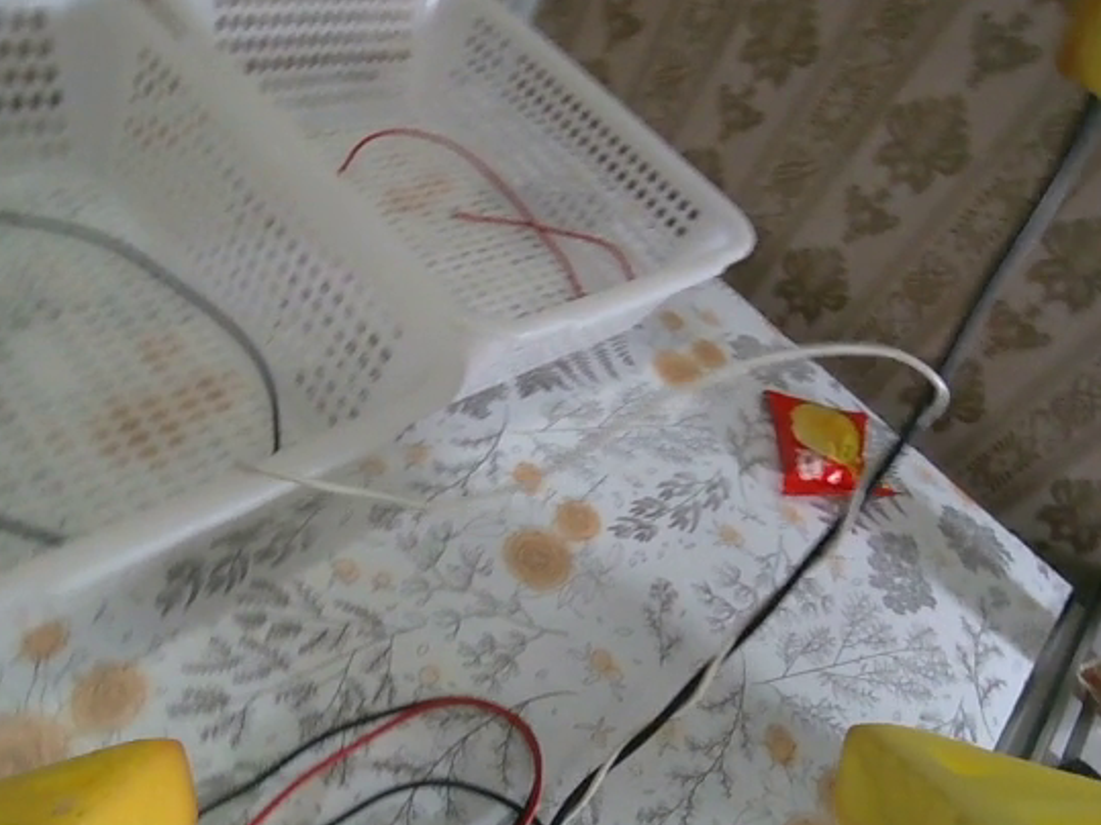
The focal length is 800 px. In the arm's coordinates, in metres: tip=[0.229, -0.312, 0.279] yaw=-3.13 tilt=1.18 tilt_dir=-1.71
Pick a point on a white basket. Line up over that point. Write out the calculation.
White basket: pixel (64, 399)
Spot straight below the gripper: below the picture
Offset right in the picture ≈ -0.150 m
Offset up in the picture ≈ 0.256 m
Picture right, in the arm's axes = (cos(yaw), sin(yaw)) = (cos(-3.13), sin(-3.13)) = (-1.000, -0.012)
Picture up, in the arm's axes = (-sin(yaw), cos(yaw)) = (0.012, -1.000)
Move = offset right × picture right + offset up × picture up = -0.150 × (-1.000, -0.012) + 0.256 × (0.012, -1.000) = (0.153, -0.254) m
New position = tip + move = (0.229, -0.312) + (0.153, -0.254) = (0.382, -0.566) m
Length of the move = √(0.153² + (-0.254)²) = 0.297 m
Already lined up (within 0.02 m)? 0.297 ≥ 0.02, so no
